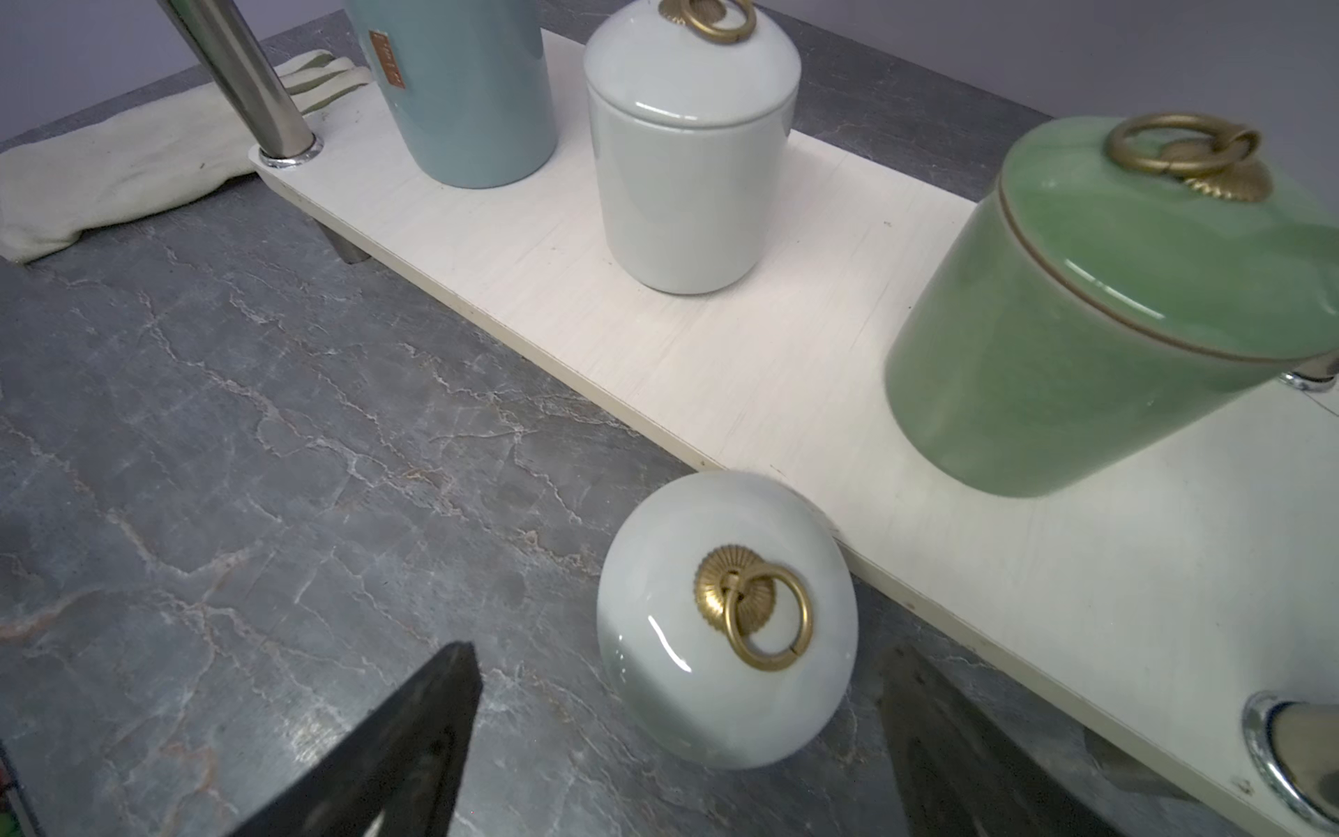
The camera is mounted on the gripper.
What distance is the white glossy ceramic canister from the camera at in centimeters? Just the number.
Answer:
12.2
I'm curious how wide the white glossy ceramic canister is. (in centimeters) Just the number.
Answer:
7.3
